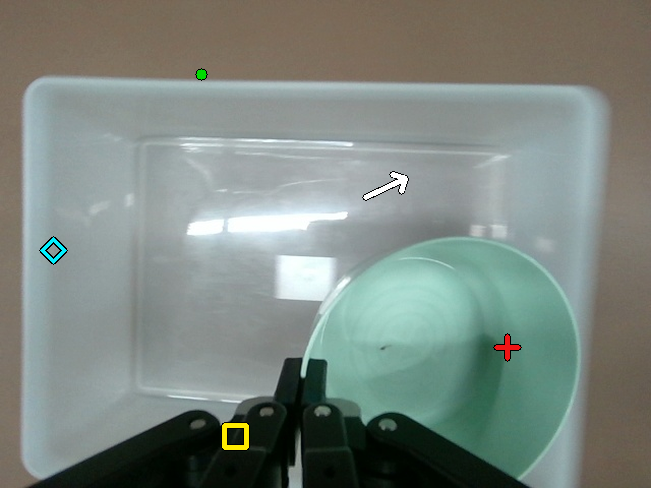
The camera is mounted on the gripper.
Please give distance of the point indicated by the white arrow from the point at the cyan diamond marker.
That's roughly 25.2 centimeters.
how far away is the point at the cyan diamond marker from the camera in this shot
Looks like 25.2 centimeters.
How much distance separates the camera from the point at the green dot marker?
It's 32.2 centimeters away.
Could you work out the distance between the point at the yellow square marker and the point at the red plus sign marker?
Estimated: 14.0 centimeters.
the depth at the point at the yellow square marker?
It's roughly 10.6 centimeters from the lens.
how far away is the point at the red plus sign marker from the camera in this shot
Close to 19.1 centimeters.
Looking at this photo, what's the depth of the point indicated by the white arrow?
It's about 31.2 centimeters away.
